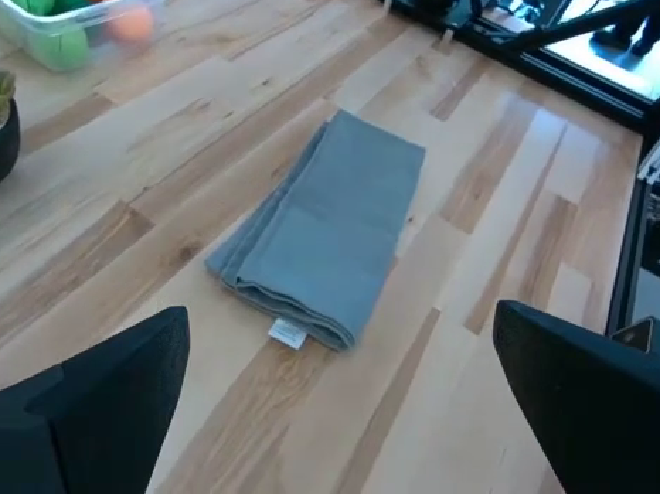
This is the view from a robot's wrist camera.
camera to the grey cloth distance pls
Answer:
362 mm
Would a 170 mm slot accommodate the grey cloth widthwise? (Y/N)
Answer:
Y
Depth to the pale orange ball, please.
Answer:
490 mm
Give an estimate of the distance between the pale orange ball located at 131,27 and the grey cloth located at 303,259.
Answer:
332 mm
